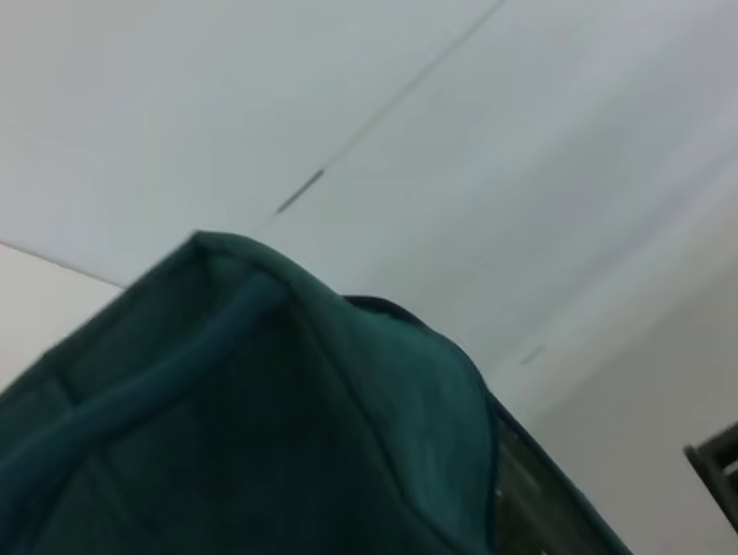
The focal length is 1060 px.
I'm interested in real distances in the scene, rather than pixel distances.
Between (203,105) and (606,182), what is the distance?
1.837ft

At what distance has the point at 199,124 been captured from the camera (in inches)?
23.93

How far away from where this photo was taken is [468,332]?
1.15 meters

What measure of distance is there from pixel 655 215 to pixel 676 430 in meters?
0.48

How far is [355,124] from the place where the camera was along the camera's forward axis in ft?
2.32

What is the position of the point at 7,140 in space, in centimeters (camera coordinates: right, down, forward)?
(-17.8, -6.8, 52.5)

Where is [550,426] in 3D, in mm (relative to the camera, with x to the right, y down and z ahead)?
(273, 225, 1604)

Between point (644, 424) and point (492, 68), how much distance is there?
0.96m

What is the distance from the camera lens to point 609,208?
1.12 m

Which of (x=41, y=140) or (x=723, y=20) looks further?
(x=723, y=20)

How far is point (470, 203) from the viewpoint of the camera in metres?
0.90

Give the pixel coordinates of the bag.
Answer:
(225, 554)

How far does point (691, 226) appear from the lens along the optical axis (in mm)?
1339

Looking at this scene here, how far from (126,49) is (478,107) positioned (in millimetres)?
329

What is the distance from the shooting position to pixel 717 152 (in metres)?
1.19

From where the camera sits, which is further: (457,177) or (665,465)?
(665,465)

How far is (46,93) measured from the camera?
51.8cm

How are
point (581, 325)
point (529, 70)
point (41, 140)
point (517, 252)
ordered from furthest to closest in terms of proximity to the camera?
point (581, 325) > point (517, 252) > point (529, 70) > point (41, 140)
